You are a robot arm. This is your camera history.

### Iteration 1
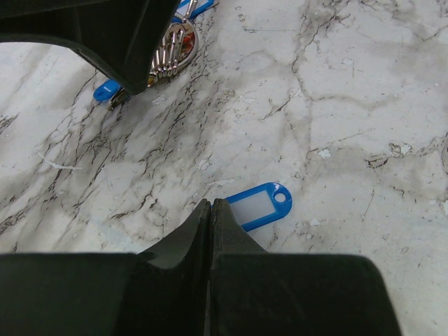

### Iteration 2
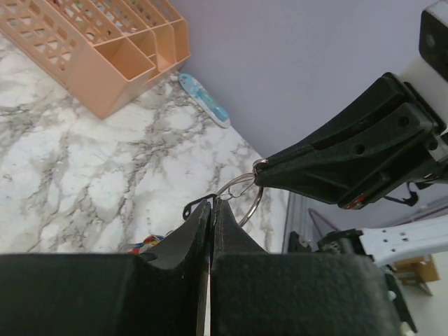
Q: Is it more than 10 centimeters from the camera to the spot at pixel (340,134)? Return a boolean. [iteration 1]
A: true
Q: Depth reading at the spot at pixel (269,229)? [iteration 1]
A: 14.6 centimeters
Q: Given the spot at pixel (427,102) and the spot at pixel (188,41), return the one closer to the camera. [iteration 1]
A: the spot at pixel (427,102)
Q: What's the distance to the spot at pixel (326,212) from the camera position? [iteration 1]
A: 14.7 centimeters
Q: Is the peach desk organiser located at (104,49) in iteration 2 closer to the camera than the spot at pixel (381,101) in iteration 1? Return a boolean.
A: false
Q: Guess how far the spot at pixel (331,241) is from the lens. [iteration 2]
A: 48.5 centimeters
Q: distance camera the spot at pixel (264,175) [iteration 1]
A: 16.2 centimeters
